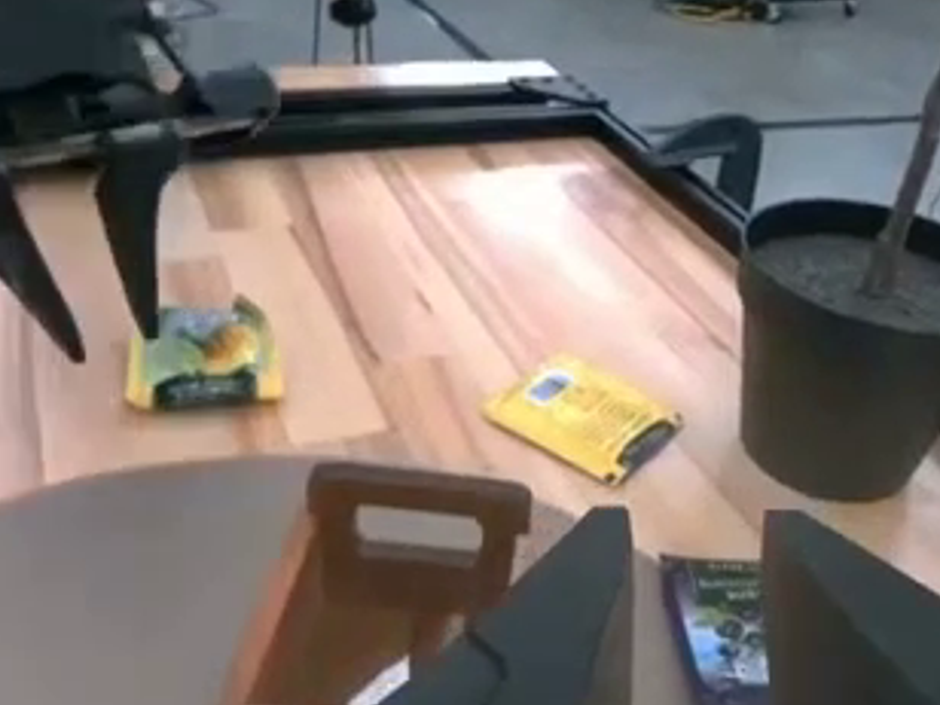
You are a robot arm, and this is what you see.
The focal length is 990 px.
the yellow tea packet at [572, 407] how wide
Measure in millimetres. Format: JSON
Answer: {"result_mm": 71}
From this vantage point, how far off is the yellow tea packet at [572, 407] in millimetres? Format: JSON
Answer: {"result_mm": 457}
